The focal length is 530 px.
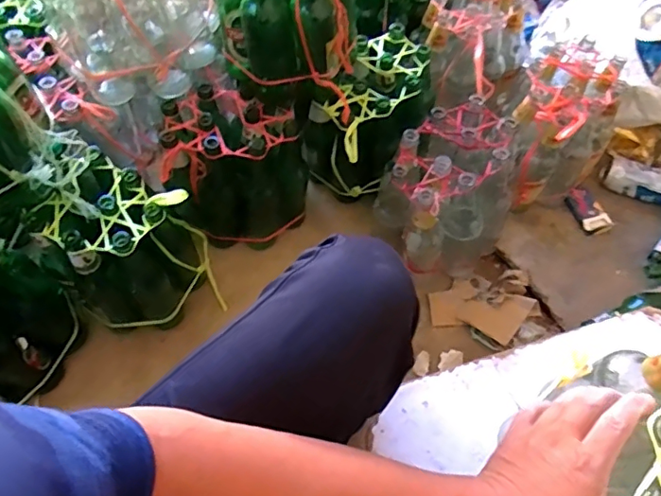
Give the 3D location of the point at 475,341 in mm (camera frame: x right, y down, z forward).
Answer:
(264, 170, 961)

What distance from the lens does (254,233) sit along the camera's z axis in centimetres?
97.9

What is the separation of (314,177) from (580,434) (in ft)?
2.51

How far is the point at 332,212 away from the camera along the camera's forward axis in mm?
1037

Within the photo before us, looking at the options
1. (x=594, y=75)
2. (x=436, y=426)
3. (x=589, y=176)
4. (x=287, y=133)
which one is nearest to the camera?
(x=436, y=426)

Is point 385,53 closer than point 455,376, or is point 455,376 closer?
point 455,376

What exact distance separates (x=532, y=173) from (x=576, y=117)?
14.1 centimetres

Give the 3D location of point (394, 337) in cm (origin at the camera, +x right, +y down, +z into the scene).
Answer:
(5.3, 7.4, 43.4)

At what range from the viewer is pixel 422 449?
0.63 metres

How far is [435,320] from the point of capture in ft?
3.16

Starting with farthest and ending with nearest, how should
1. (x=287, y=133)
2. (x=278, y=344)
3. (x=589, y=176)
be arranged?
1. (x=589, y=176)
2. (x=287, y=133)
3. (x=278, y=344)

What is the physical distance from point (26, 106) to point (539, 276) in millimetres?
872

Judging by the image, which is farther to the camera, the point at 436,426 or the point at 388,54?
the point at 388,54

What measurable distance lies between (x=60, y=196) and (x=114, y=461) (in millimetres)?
540

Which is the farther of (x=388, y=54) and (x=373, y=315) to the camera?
(x=388, y=54)

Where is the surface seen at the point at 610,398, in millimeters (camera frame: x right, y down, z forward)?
(239, 129, 448)

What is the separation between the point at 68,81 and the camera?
2.766 feet

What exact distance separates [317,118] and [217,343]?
22.37 inches

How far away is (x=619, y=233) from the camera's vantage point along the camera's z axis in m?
1.06

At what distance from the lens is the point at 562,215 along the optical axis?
1.06 metres

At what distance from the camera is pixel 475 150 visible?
841 mm

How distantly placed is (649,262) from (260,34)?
0.82 meters

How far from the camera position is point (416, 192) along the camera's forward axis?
0.81 m
